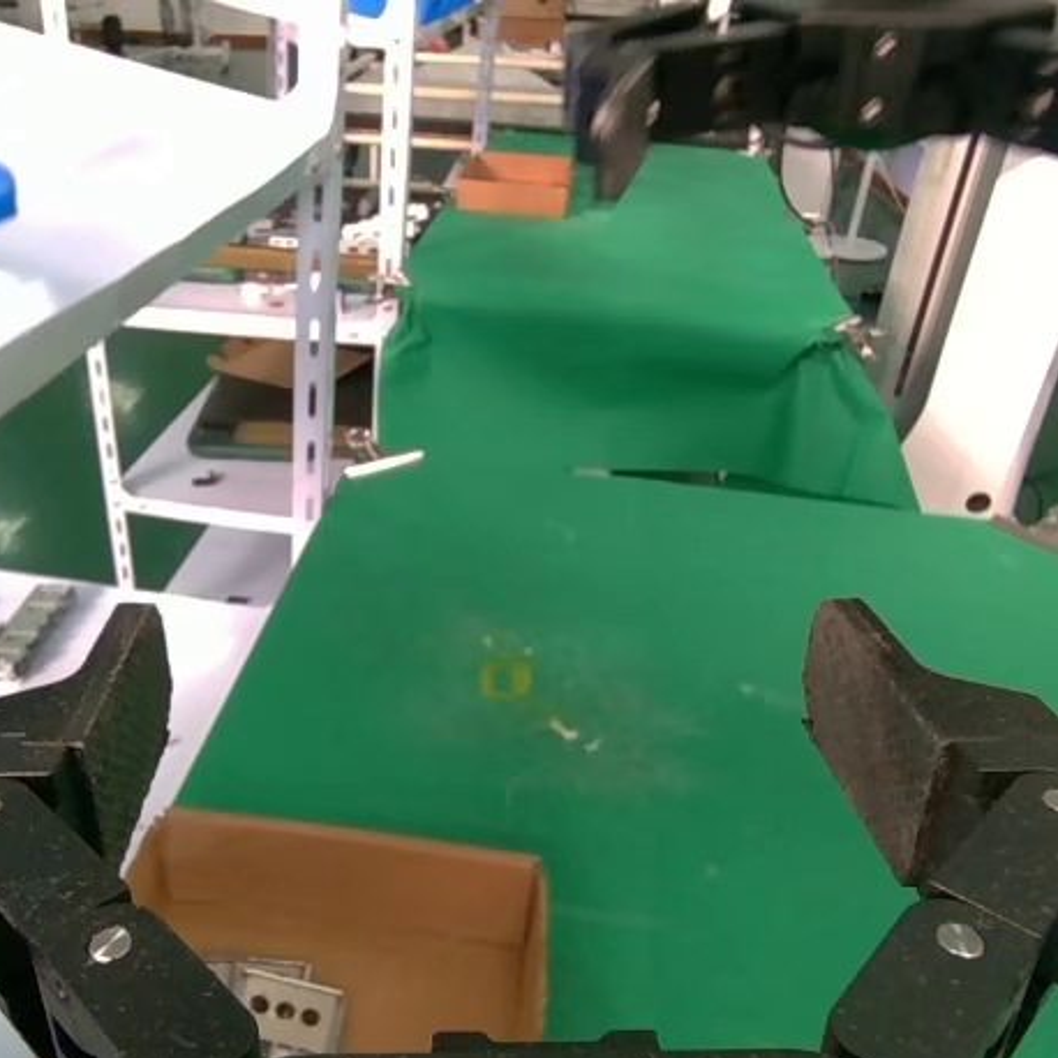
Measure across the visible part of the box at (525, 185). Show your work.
Real size ≈ 18.4 cm
Edge pixels: (458, 181), (569, 188)
Size in pixels = √((569 - 458)² + (188 - 181)²) = 111 px
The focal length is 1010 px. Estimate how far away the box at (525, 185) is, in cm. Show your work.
Depth = focal length · real size / size in pixels = 1010 · 18.4 / 111 = 167.4 cm
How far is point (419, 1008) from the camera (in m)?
0.44
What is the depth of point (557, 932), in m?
0.48
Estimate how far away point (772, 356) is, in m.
1.30
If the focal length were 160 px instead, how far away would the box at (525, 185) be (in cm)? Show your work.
Depth = focal length · real size / size in pixels = 160 · 18.4 / 111 = 26.5 cm
